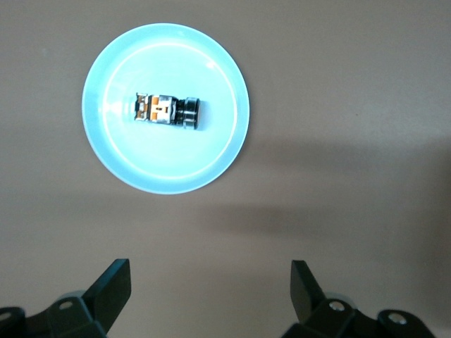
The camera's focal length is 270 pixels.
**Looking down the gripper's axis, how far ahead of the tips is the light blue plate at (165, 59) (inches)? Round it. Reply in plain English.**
The gripper's remaining advance to be level with the light blue plate at (165, 59) is 6 in.

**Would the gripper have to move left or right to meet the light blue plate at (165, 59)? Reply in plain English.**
The side of the gripper that the light blue plate at (165, 59) is on is the left.

